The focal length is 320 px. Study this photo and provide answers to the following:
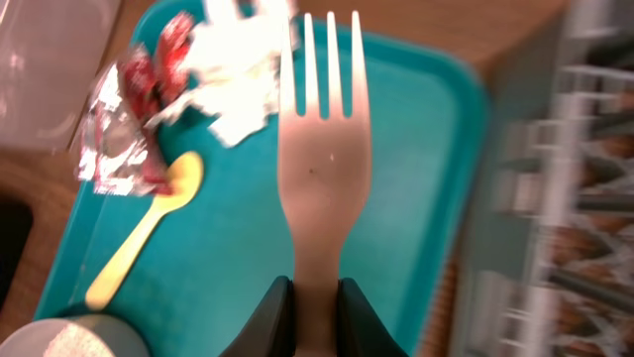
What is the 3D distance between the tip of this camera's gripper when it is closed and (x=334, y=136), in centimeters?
4.7

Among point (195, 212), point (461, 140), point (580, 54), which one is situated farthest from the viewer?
point (195, 212)

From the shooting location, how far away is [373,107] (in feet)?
0.867

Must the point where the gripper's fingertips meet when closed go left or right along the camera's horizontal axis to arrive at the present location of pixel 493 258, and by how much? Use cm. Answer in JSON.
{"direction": "right", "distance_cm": 11.2}

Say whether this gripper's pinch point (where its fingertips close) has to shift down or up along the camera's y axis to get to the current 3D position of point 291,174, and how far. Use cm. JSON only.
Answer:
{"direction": "up", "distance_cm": 3.6}

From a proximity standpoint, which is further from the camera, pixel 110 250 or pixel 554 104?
pixel 110 250

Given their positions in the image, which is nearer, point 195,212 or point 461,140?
point 461,140

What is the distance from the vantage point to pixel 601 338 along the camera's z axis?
22.5 cm

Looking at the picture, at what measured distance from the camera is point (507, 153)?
0.206 metres

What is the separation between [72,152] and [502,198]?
358 millimetres

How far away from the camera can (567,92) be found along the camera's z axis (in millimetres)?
155

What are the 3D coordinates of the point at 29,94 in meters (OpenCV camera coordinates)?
(-0.233, -0.067, 0.261)

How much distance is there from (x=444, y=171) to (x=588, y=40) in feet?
0.391

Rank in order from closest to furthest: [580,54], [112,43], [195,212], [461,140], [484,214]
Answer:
[580,54] < [484,214] < [461,140] < [195,212] < [112,43]

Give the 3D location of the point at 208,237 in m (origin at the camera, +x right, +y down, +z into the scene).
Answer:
(-0.089, 0.051, 0.271)

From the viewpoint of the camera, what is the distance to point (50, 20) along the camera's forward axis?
25.1 centimetres

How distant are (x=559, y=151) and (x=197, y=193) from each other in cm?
25.1

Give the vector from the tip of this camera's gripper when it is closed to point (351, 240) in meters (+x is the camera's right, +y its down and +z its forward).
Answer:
(0.030, 0.016, 0.164)

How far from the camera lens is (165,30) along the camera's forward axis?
26.3 cm

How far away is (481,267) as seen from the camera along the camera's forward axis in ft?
0.695

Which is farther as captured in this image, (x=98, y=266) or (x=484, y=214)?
(x=98, y=266)

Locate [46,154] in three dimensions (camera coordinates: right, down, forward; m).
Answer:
(-0.252, -0.022, 0.300)

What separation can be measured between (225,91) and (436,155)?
170mm

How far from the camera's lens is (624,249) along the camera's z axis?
229 mm

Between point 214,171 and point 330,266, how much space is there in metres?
0.210

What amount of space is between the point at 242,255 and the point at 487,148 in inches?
8.22

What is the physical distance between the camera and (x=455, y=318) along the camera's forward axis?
24.7 centimetres
